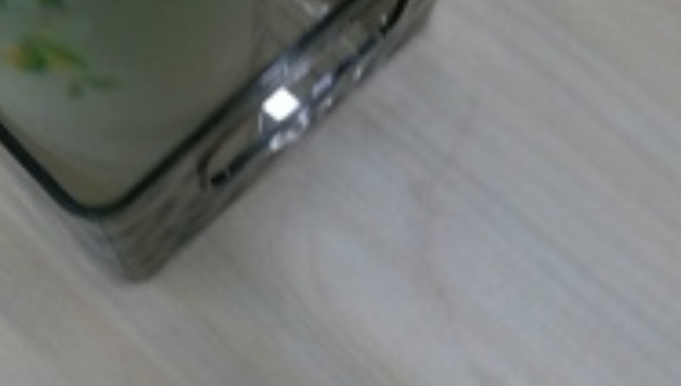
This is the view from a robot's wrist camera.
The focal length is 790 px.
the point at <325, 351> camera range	251 millimeters
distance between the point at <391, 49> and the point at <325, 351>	105 millimeters
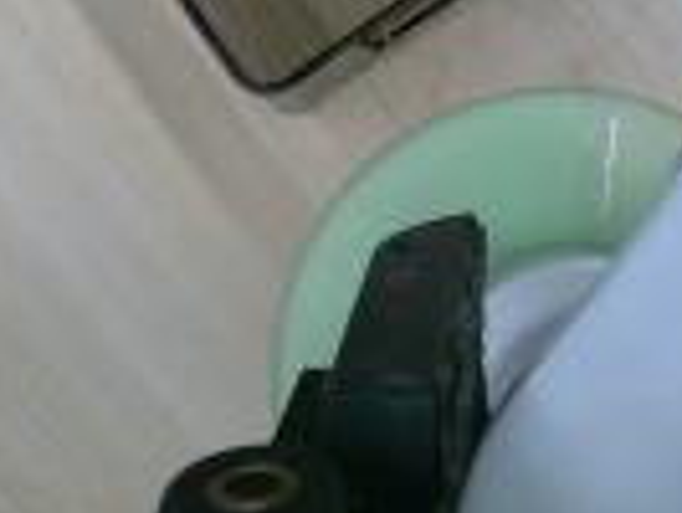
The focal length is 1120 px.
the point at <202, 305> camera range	392 millimeters
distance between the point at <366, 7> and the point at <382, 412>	322 millimeters
